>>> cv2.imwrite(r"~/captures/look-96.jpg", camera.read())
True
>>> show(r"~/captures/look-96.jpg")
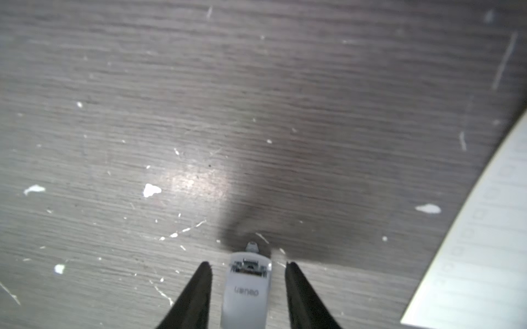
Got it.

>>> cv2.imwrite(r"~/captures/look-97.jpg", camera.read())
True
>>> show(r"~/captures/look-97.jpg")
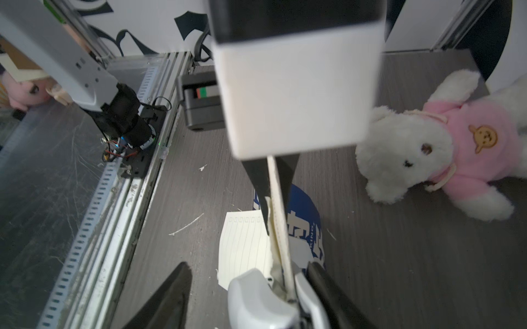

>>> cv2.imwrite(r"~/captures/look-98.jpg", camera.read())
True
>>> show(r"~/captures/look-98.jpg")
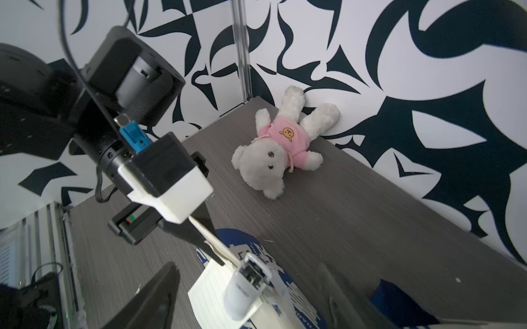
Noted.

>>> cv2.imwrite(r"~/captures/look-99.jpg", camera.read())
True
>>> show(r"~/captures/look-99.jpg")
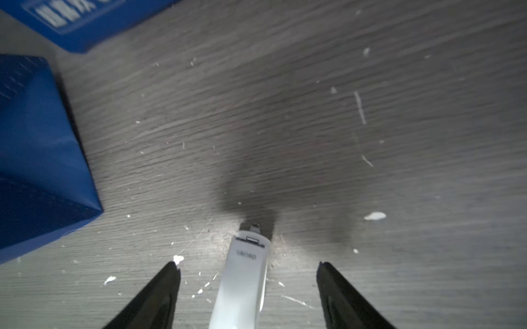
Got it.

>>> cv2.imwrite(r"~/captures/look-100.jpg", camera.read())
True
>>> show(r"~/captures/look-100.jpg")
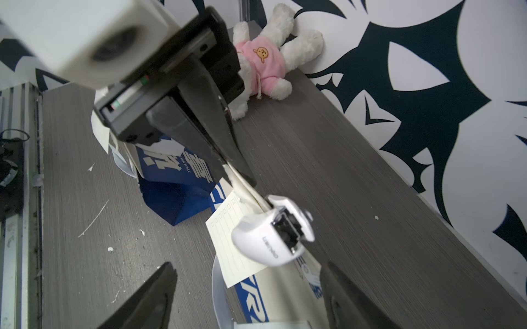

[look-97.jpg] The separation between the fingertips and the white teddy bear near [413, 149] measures 30 cm.
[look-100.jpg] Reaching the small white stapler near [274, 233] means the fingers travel 1 cm to the right, 2 cm up and 0 cm forward.
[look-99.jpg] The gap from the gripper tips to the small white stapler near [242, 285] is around 1 cm.
